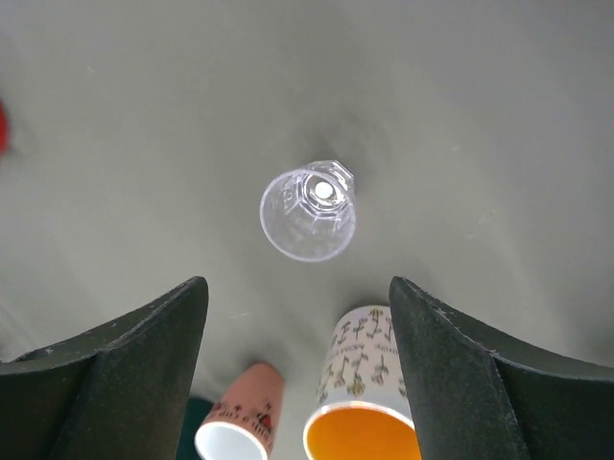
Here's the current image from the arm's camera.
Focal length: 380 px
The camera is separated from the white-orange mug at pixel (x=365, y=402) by 23 cm.
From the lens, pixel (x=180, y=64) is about 30 cm away.
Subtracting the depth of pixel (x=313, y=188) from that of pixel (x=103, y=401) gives -24 cm.
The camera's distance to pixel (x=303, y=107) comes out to 29 cm.
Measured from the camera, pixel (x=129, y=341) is 8 cm away.
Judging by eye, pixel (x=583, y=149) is 26 cm from the camera.
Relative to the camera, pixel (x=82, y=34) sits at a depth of 31 cm.
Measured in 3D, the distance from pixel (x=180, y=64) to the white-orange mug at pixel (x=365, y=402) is 29 cm.
